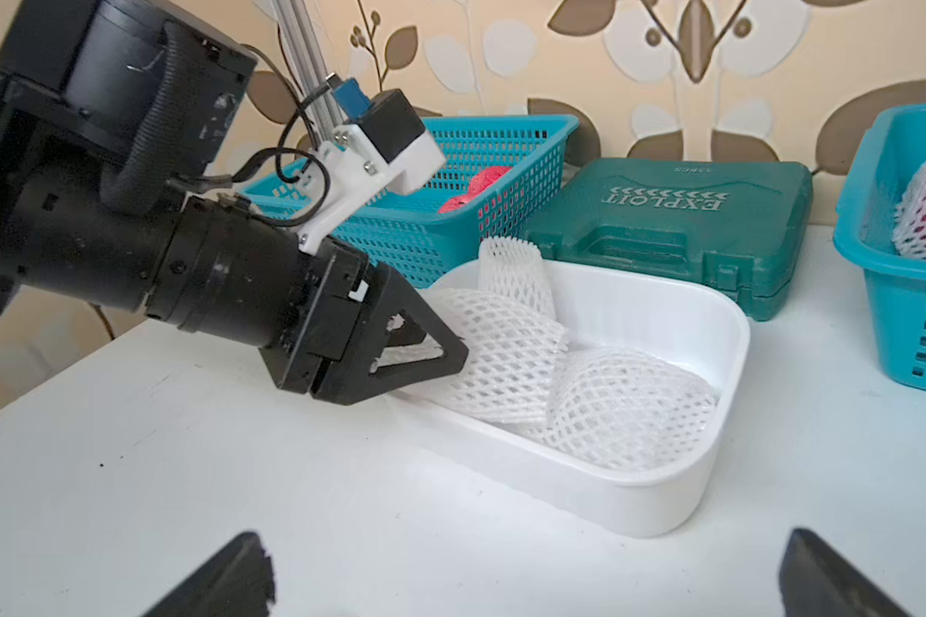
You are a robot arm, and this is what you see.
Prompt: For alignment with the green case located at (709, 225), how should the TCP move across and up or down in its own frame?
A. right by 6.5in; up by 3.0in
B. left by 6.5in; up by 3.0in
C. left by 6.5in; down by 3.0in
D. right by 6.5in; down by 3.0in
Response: D.

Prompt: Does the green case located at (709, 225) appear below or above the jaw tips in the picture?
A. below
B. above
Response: B.

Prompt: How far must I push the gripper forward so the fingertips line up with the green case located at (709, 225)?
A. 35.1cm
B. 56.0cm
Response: A.

